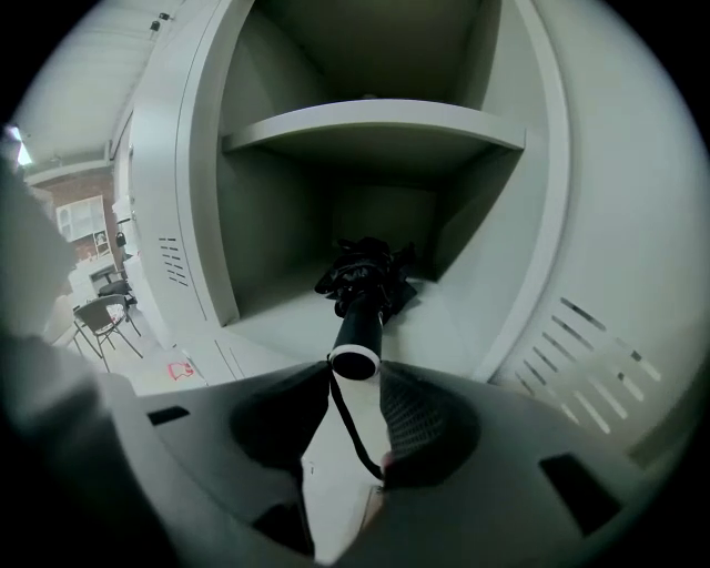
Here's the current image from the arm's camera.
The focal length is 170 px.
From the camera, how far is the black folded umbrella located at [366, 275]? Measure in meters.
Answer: Looks like 0.158 m.
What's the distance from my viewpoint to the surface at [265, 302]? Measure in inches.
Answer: Roughly 8.5 in.
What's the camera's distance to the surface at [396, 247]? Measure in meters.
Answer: 0.471 m from the camera.
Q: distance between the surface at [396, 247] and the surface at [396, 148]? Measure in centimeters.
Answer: Estimated: 31.0 cm.
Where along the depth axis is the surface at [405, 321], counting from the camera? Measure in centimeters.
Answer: The camera is 20.6 cm from the surface at [405, 321].
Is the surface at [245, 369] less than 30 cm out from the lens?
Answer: yes
